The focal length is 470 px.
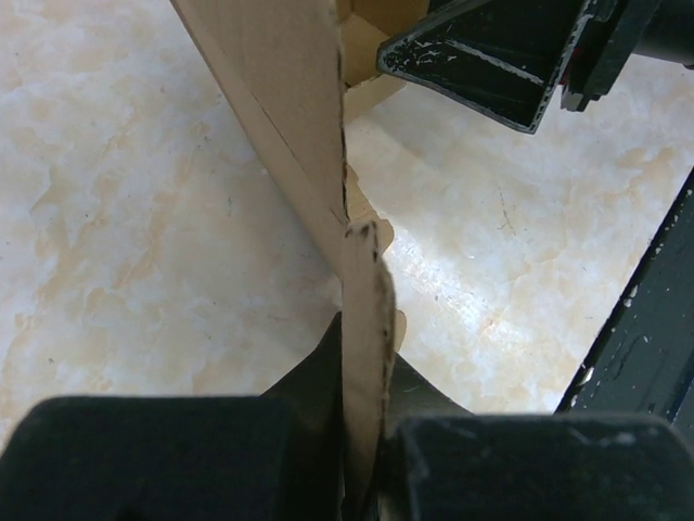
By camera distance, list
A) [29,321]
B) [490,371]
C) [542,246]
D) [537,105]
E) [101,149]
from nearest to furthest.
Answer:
[537,105] < [29,321] < [101,149] < [490,371] < [542,246]

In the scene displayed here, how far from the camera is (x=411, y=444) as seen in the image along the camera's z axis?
3.5cm

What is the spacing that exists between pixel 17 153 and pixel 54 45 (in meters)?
0.067

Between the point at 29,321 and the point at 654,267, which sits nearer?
the point at 29,321

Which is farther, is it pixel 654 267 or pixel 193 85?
pixel 654 267

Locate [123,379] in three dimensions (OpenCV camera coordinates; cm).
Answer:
(-11.5, 6.1, 24.2)

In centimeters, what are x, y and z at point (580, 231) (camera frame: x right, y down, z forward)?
(15.6, -1.9, 30.8)

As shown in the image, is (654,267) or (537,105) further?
(654,267)

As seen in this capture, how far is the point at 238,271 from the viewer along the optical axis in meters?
0.262

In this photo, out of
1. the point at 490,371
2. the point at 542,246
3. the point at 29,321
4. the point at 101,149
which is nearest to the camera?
the point at 29,321

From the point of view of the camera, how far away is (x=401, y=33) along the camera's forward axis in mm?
205

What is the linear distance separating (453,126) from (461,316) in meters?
0.123

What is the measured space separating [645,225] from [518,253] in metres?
0.102

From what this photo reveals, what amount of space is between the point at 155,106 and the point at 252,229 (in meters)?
0.090

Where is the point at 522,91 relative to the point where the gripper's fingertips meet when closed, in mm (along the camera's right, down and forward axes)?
(73, -93, 52)

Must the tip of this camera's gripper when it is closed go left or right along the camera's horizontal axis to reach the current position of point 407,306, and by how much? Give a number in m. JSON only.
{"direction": "right", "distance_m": 0.033}

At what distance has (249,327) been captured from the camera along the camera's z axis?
0.258 meters

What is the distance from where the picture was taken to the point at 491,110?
20.9 centimetres

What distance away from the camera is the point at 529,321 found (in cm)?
29.0

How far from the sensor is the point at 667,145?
0.334m

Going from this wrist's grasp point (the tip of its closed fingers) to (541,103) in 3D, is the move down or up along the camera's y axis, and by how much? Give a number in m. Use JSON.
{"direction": "up", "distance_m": 0.086}

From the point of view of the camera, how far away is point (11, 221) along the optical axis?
245 mm

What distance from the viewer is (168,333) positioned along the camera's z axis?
0.250 m

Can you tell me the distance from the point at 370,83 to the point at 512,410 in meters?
0.210

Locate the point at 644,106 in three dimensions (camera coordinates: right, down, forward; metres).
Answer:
(0.218, -0.112, 0.336)

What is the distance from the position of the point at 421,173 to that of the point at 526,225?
77 mm

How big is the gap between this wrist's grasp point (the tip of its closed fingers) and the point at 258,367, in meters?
0.124
